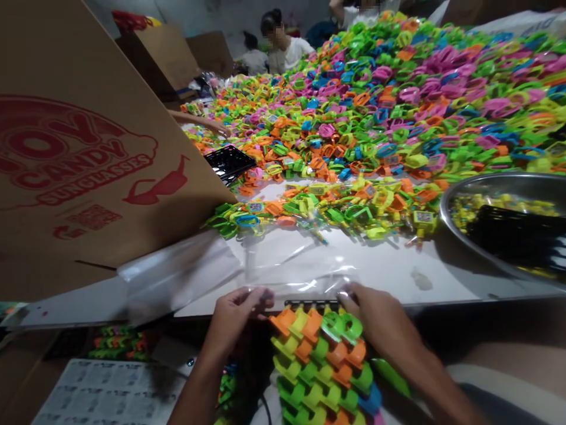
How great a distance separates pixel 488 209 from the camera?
382 mm

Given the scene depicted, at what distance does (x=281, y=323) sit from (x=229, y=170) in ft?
1.729

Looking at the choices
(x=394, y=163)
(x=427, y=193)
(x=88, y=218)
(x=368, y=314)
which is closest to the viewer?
(x=368, y=314)

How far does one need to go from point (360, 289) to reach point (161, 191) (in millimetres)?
495

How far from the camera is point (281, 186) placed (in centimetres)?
68.5

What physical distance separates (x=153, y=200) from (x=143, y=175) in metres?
0.081

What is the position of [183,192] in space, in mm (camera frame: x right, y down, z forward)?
(-249, -66, 463)

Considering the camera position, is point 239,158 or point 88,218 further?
point 239,158

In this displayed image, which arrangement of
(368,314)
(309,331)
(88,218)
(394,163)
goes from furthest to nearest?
(394,163), (88,218), (368,314), (309,331)

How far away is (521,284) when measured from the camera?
35.6cm

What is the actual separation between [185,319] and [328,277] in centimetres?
34.1

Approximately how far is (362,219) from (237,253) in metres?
0.362

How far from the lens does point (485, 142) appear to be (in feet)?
1.805

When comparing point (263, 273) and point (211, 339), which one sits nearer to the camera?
point (211, 339)

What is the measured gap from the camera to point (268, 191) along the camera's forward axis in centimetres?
67.2

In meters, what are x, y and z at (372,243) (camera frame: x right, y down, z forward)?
(0.221, 0.101, 0.455)

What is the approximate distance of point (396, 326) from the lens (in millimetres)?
261

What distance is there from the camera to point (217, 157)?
59.8 centimetres

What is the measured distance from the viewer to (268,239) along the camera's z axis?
51.5 centimetres

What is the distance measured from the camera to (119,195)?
1.287 feet

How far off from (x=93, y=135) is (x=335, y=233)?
0.539m

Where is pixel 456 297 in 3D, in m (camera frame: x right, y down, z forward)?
(0.334, 0.216, 0.353)

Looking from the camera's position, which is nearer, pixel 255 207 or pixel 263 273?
pixel 263 273
